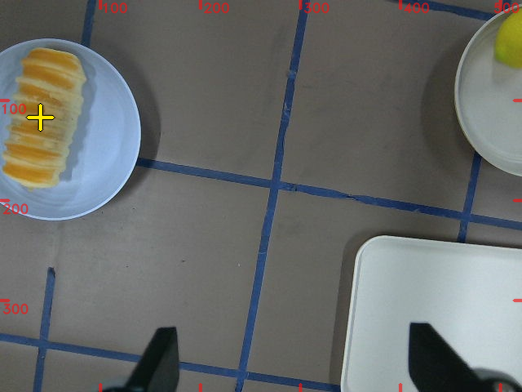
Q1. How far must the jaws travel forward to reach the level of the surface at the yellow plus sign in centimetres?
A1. 24.8

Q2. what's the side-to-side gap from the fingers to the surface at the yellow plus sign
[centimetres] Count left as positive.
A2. 24.5

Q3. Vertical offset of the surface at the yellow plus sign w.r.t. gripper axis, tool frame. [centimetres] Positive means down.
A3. -11.2

